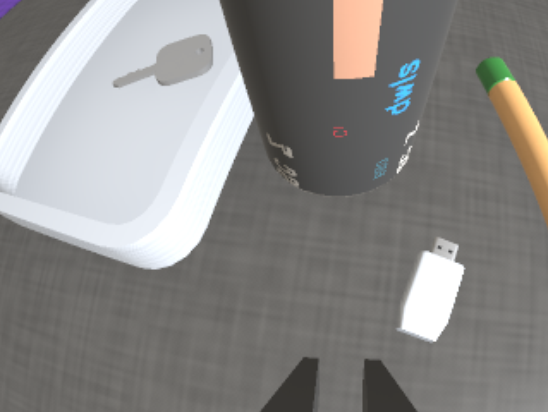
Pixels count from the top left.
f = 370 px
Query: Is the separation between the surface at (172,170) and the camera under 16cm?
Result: yes
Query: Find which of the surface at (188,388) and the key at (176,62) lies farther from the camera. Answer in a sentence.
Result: That would be the key at (176,62).
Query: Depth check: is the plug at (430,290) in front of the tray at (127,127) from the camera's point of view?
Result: yes
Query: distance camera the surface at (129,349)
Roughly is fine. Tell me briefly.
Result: Depth: 11cm.
